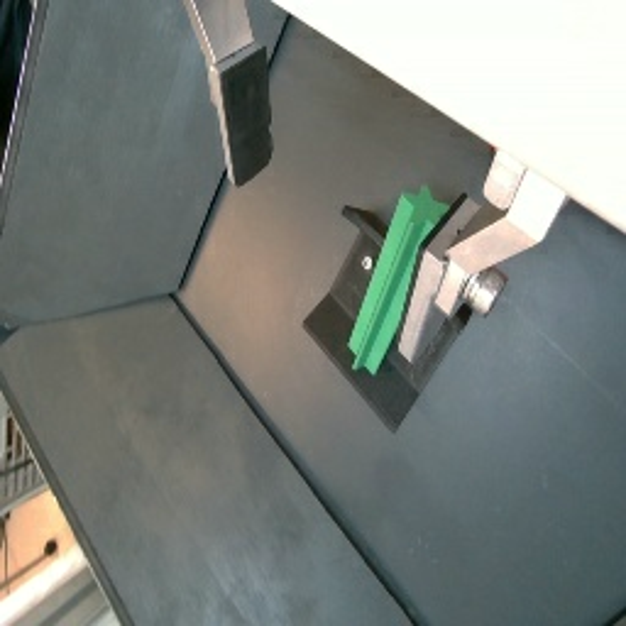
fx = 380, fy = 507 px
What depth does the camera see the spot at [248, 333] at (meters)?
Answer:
It's about 0.466m away.
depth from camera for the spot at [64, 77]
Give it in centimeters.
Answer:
Depth: 39.0cm.
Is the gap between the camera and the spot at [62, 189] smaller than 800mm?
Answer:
yes
